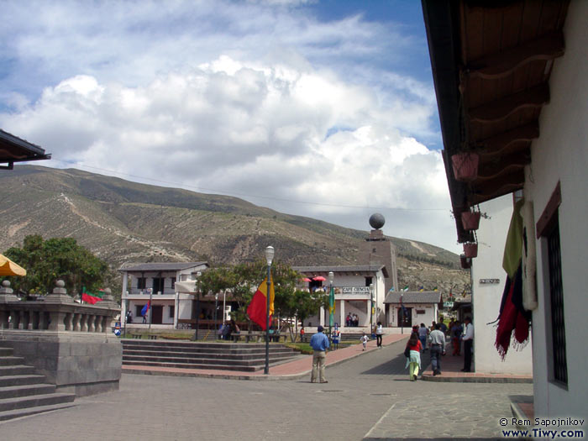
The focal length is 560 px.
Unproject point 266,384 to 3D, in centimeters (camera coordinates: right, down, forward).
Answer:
(-80, 481, 1641)

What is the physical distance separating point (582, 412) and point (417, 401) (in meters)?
7.85

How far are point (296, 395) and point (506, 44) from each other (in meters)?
10.6

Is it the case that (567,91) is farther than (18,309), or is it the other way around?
(18,309)

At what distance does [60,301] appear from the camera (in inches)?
423

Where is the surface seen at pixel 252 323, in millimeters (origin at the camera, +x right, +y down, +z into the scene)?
(-3212, 7982, 43188)

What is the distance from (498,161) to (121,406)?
786cm

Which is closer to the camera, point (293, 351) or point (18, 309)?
point (18, 309)

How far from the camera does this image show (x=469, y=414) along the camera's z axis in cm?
955

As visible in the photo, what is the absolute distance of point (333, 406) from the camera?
11258 millimetres

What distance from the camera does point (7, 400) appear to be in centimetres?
891

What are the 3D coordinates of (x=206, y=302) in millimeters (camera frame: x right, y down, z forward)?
(-9392, 8808, 59812)

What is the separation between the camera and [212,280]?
44438 mm

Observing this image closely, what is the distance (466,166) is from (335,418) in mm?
5521

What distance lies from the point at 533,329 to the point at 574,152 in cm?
353

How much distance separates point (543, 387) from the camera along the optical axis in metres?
6.24

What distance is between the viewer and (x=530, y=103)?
5.21m

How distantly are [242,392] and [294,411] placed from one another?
357 cm

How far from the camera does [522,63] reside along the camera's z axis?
4418 mm

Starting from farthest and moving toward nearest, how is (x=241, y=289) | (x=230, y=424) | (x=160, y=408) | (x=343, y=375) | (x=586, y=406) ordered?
1. (x=241, y=289)
2. (x=343, y=375)
3. (x=160, y=408)
4. (x=230, y=424)
5. (x=586, y=406)

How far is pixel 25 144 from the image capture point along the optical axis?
1055 cm

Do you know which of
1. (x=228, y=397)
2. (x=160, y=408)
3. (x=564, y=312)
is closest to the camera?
(x=564, y=312)

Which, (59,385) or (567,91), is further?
(59,385)
